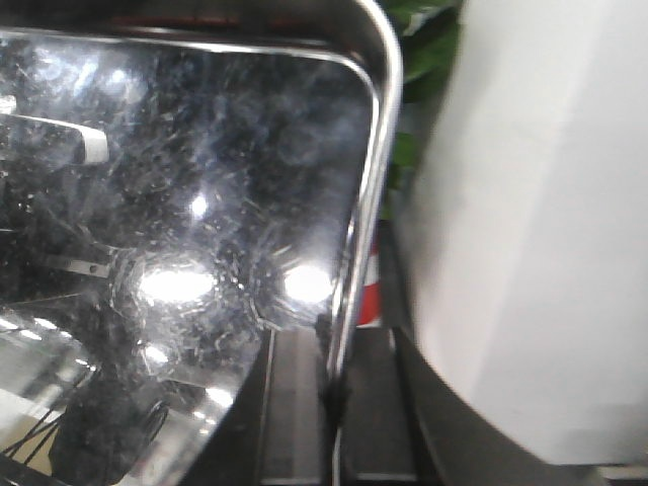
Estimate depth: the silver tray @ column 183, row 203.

16.8 centimeters.

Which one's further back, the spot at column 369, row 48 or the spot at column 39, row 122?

The spot at column 39, row 122.

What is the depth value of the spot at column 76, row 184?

17.6 centimeters.

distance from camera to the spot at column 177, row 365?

16.5 centimeters.

